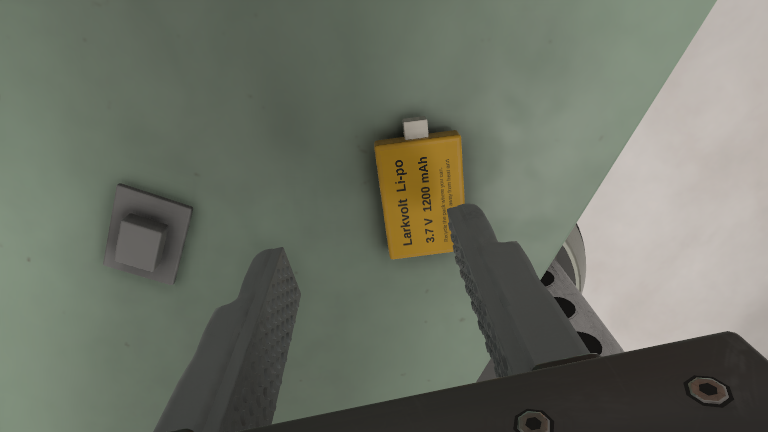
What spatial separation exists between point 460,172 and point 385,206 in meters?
0.032

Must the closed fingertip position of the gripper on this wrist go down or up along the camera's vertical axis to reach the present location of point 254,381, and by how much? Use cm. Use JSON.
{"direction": "down", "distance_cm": 2.5}

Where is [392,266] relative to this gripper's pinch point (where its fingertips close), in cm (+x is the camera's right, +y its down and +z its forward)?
(0.8, 1.0, 5.1)

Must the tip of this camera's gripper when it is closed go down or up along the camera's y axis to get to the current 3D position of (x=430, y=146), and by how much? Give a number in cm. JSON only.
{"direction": "up", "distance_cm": 3.8}

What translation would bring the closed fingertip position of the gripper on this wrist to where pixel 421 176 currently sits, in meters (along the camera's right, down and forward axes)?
(0.019, -0.028, 0.024)

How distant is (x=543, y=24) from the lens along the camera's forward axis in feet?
0.535

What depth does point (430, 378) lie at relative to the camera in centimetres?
23.2

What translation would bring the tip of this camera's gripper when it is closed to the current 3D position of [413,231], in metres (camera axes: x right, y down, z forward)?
(0.016, -0.006, 0.034)

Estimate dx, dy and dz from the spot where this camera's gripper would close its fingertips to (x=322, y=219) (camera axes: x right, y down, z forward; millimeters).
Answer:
(-22, -11, 40)

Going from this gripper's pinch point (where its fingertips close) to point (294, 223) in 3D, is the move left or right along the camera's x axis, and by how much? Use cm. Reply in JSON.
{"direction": "left", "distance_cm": 3.4}

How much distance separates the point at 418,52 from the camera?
0.543 feet

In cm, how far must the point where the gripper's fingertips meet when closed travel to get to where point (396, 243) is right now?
3.7

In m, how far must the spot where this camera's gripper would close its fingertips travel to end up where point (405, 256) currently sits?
0.041

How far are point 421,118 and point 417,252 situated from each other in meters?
0.055

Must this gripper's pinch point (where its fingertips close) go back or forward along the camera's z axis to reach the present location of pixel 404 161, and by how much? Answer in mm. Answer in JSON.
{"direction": "forward", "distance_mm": 21}

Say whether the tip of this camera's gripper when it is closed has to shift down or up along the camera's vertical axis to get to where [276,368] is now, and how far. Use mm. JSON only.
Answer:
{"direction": "down", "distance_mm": 27}

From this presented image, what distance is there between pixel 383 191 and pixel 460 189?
0.030 meters

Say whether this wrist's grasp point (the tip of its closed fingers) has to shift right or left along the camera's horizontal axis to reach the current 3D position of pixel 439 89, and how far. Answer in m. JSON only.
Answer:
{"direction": "right", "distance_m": 0.025}

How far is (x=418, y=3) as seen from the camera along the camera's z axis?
0.521 feet

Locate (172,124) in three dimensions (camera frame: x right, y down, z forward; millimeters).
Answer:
(-81, -35, 174)
